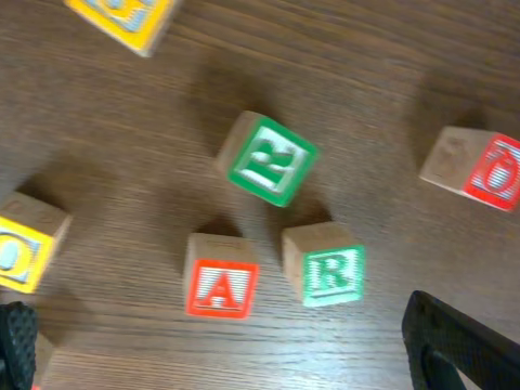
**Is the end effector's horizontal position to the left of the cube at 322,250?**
Yes.

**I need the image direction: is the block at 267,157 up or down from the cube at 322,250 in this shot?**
Up.

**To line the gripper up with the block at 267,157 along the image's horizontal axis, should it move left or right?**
Right.

